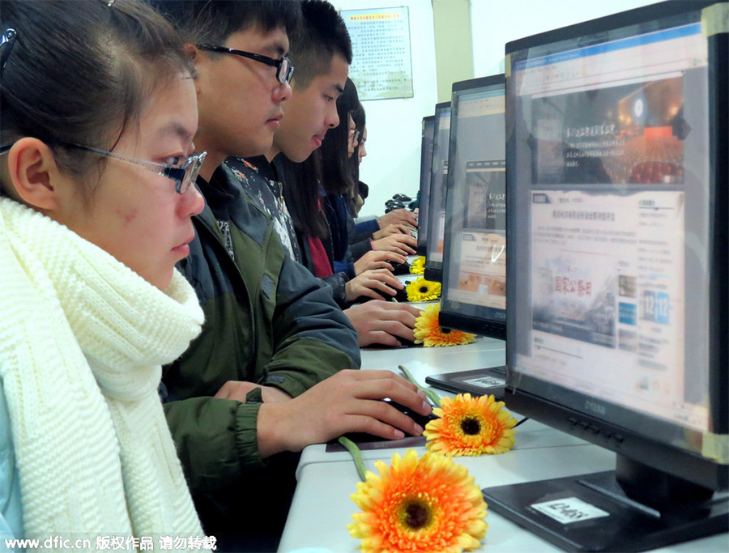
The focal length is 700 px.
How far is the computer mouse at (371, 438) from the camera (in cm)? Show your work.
Endpoints: (328, 444), (436, 417)
Real span ≈ 15.8 cm
Span in the image = √((436 - 328)² + (444 - 417)²) = 111 px
Depth = focal length · real span / span in the image = 700 · 15.8 / 111 = 99.6 cm
